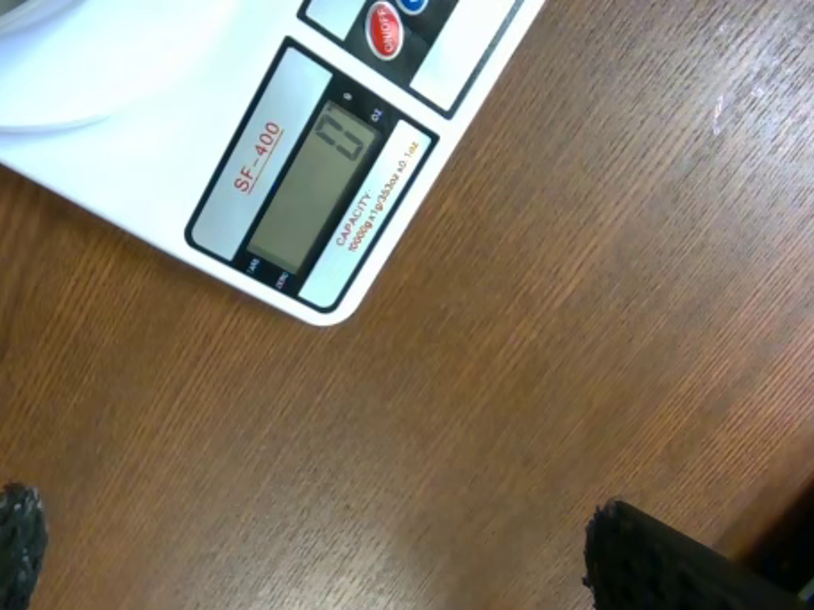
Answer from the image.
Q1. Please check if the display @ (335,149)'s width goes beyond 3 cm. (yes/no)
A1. No

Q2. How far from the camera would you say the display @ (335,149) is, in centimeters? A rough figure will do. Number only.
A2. 18

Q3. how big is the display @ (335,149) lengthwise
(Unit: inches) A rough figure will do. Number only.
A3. 2

